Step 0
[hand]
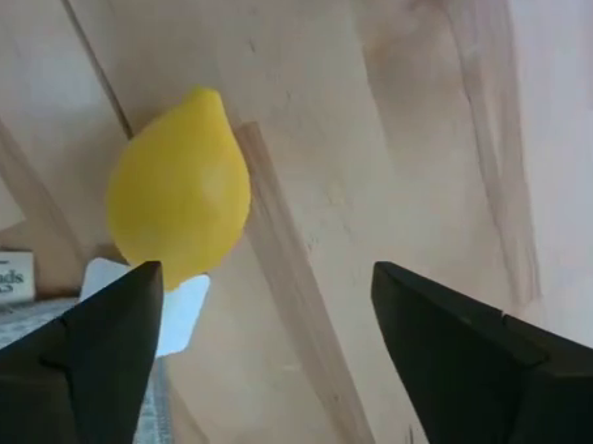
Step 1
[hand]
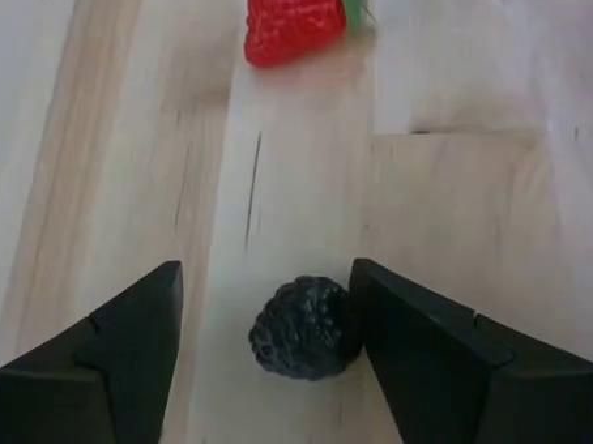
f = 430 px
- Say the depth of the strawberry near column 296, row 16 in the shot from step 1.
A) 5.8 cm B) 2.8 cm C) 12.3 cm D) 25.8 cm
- C
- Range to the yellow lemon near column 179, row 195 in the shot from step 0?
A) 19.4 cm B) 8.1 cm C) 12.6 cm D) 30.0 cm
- C
